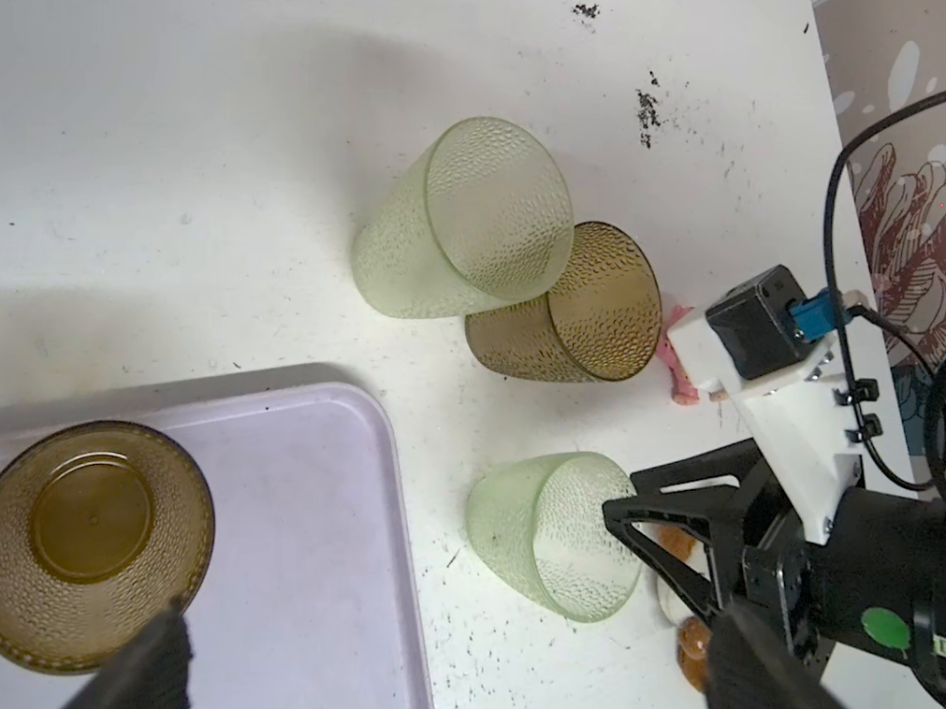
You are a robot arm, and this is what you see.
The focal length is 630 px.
Query: Tell me whether the pale green tumbler @ column 540, row 537 sits left of the fingers. (Y/N)
Result: N
Query: how far ahead of the gripper tips is the pale green tumbler @ column 540, row 537 along its axis
Result: 5.9in
